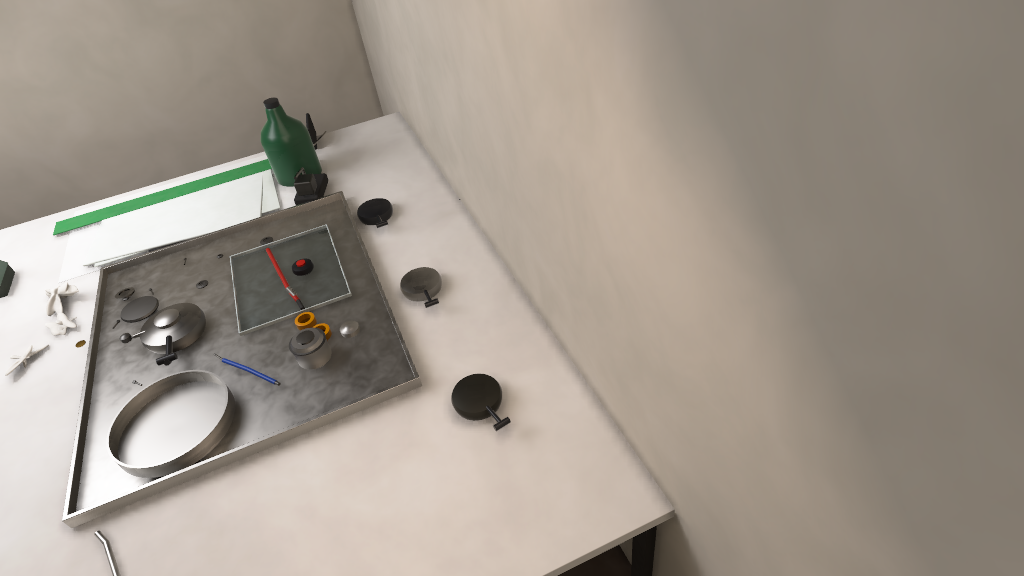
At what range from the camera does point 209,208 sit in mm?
2887

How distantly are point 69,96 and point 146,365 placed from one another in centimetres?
216.8

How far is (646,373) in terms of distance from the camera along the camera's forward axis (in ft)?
4.630

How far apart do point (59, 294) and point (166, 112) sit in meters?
1.582

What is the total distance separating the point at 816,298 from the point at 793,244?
0.076 m

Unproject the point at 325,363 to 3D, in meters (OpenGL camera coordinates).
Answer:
(-0.637, -0.258, -2.064)

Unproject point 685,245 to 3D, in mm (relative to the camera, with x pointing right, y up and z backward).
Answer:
(299, 73, -1043)

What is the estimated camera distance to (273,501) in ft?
5.613

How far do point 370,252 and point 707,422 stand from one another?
1.687 metres

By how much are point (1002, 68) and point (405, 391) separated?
1.705m

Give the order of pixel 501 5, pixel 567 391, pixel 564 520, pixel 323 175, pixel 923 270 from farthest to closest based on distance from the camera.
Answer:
pixel 323 175 > pixel 567 391 > pixel 564 520 > pixel 501 5 > pixel 923 270

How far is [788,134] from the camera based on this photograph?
2.390 ft

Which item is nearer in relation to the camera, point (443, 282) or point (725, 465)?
point (725, 465)

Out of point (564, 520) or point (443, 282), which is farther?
point (443, 282)

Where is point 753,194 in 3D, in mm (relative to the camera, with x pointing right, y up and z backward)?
(331, 128, -828)

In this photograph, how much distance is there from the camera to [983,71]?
0.501 m

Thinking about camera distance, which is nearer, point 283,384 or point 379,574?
point 379,574

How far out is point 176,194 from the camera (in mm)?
3029

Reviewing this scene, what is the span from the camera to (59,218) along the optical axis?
3020mm

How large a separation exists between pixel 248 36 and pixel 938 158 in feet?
12.556

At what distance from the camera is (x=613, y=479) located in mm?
1639

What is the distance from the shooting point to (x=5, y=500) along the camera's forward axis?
181.9cm

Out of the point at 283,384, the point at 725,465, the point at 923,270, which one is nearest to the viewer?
the point at 923,270
